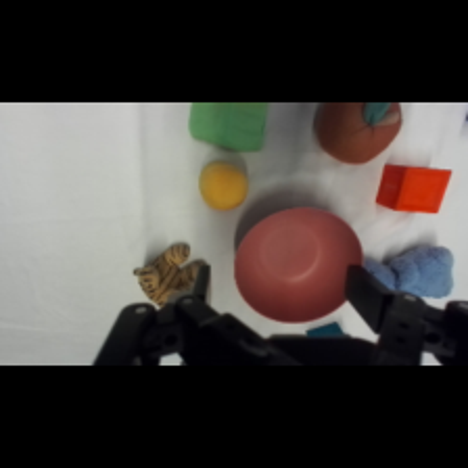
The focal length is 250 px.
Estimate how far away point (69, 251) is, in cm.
41.9
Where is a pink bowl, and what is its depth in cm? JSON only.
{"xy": [293, 266], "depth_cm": 41.2}
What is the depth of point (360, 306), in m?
0.14
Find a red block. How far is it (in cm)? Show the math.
Location: (402, 189)
Endpoints: (411, 211), (415, 168)
Size in pixels = √((415 − 411)² + (211 − 168)²) = 43 px
Physical size ≈ 5.7 cm
Depth = focal length × physical size ÷ size in pixels = 250 × 5.7 ÷ 43 = 33.1 cm
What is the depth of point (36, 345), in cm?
48.5
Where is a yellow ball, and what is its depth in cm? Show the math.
Location: (222, 186)
Endpoints: (201, 186), (247, 186)
Size in pixels = 247 − 201 = 46 px
Physical size ≈ 5.8 cm
Depth = focal length × physical size ÷ size in pixels = 250 × 5.8 ÷ 46 = 31.5 cm
